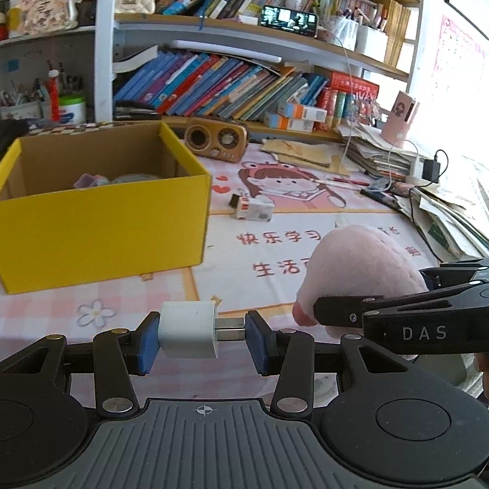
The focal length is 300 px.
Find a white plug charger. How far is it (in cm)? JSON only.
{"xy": [188, 330], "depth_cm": 13.1}
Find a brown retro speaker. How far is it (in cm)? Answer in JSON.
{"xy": [215, 138], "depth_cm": 61.3}
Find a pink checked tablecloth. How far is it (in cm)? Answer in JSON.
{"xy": [6, 310], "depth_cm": 26.8}
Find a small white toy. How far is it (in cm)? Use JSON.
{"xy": [255, 209], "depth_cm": 44.2}
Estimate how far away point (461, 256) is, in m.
0.389
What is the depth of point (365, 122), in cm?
81.6
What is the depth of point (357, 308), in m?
0.150
